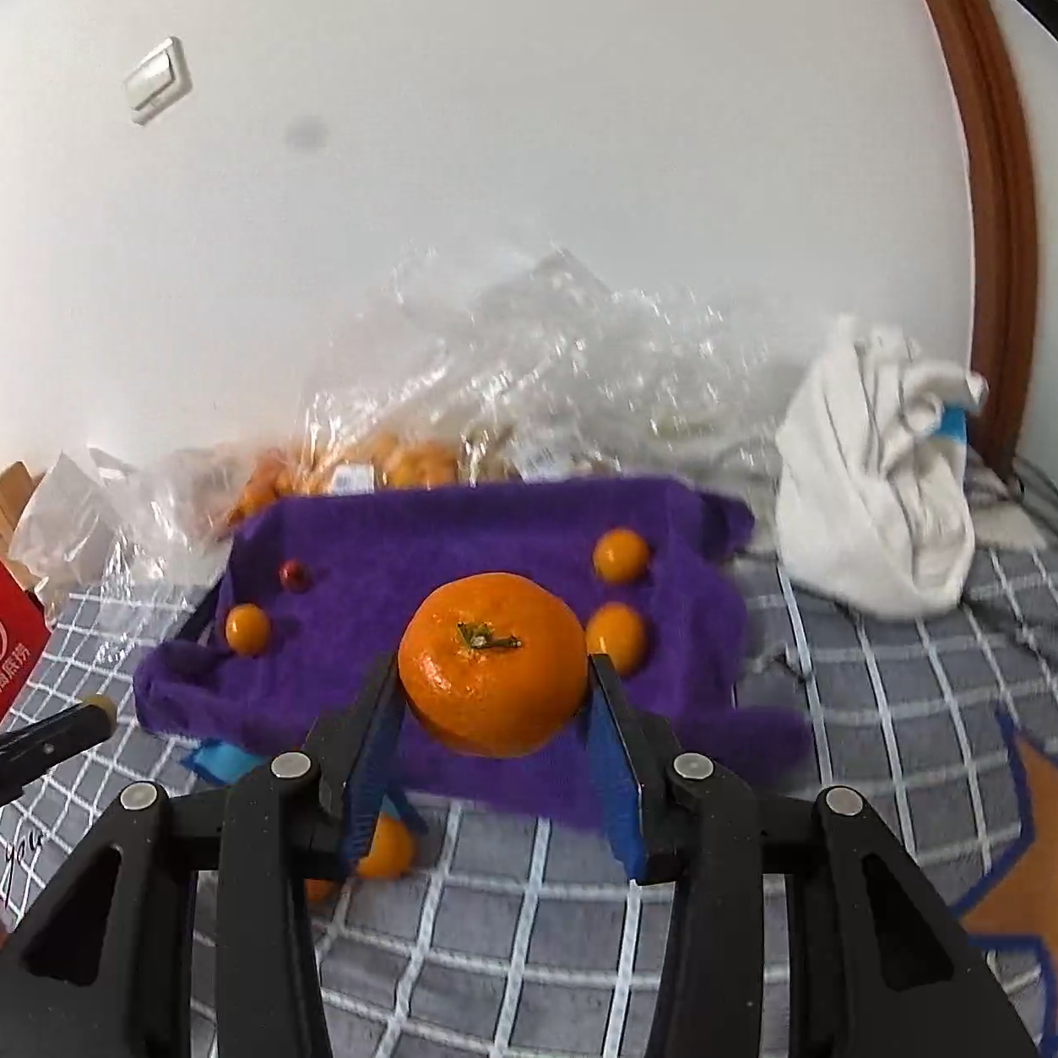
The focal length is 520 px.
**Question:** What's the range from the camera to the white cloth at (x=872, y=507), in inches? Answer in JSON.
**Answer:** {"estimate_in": 8.4}

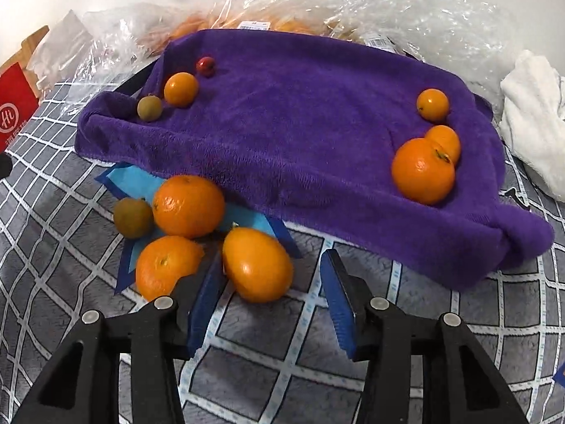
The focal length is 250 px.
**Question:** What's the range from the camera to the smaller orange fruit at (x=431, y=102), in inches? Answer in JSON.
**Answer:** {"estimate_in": 7.3}

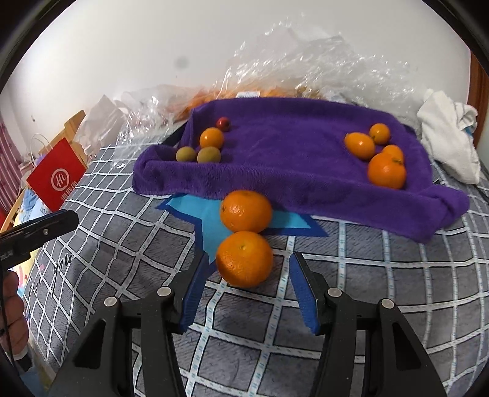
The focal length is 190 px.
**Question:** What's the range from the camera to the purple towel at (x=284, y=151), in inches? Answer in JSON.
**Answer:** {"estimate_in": 8.8}

